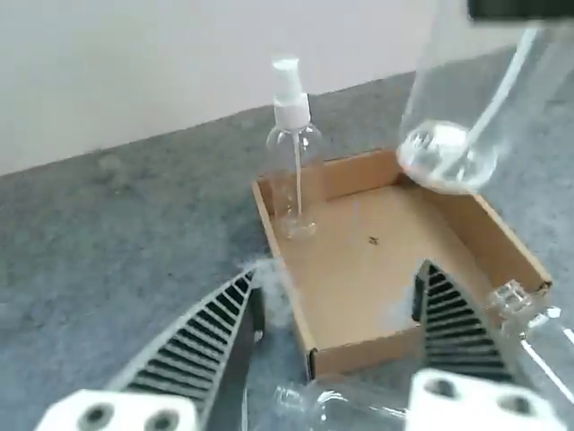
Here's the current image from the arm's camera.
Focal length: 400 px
The z-distance from the camera to the standing bottle at (x=294, y=170) is 10.9 inches.
The distance of the standing bottle at (x=294, y=170) from the cardboard box at (x=377, y=269) is about 3.8 inches.
From where the picture was taken, the cardboard box at (x=377, y=269) is about 11.8 inches away.
Measured from the camera, the point at (x=239, y=221) is 13.5 inches away.
The point at (x=165, y=144) sits 17.0 inches from the camera.
The point at (x=317, y=28) is farther from the camera than the point at (x=353, y=347) by 8.2 inches.
The 3D distance between the point at (x=165, y=144) and the point at (x=448, y=268) comes to 12.0 inches.
